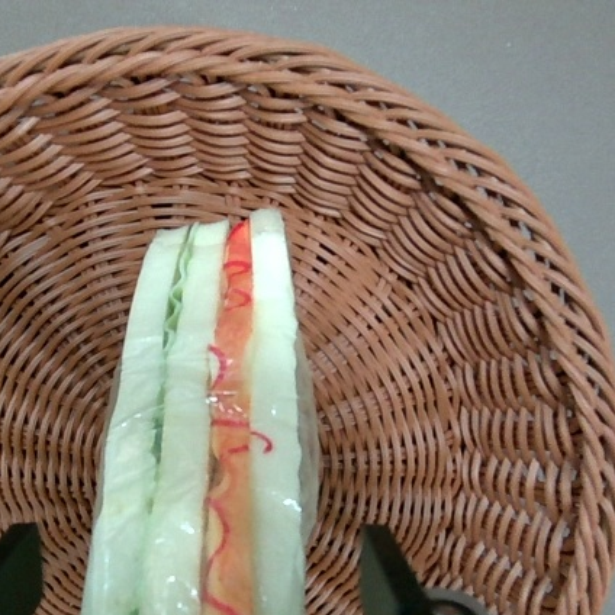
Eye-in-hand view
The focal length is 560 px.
To line up with the basket at x=476, y=363, the gripper must shift right.
Lining the jaws up with the sandwich at x=206, y=463 requires a translation of 0 cm right and 3 cm up.
Depth-wise, along the approach, the basket at x=476, y=363 lies in front of the fingers by 5 cm.
Seen from the wrist camera, the basket at x=476, y=363 sits off the gripper axis vertically, at 4 cm up.
